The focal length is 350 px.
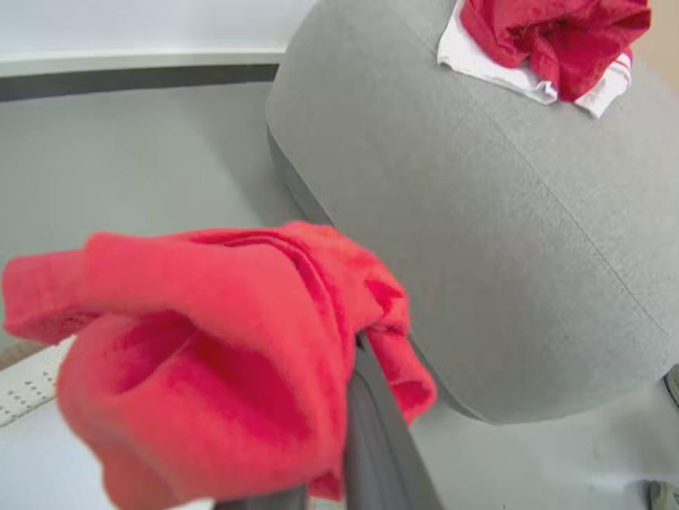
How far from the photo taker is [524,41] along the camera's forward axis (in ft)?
1.128

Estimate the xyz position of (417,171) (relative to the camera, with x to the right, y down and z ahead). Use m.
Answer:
(0.080, -0.086, 0.366)

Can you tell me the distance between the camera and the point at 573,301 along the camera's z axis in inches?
12.61

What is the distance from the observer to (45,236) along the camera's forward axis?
15.22 inches

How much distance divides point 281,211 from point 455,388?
37.7 centimetres

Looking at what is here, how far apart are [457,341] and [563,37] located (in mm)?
320

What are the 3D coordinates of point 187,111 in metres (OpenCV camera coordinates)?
(-0.268, -0.253, 0.595)

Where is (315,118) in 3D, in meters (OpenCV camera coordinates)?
(-0.030, -0.169, 0.434)

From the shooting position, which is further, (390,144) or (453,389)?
(453,389)

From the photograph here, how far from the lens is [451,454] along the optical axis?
1.699 ft

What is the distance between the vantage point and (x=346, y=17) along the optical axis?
1.251 feet

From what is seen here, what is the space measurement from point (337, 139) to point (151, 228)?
10.89 inches

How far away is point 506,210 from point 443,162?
74 millimetres

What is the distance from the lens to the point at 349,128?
40.4cm

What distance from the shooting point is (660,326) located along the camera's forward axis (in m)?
0.314

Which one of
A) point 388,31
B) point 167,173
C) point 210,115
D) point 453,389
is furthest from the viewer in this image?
point 210,115

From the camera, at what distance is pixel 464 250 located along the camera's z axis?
14.11 inches

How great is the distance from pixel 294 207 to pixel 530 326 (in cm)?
40.0

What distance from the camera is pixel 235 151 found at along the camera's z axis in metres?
0.604

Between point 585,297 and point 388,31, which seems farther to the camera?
point 388,31

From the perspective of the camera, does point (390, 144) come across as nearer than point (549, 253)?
No

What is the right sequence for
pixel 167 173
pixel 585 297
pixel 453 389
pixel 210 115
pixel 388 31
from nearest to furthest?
pixel 585 297, pixel 388 31, pixel 453 389, pixel 167 173, pixel 210 115

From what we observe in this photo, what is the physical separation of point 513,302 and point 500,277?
1.08 inches
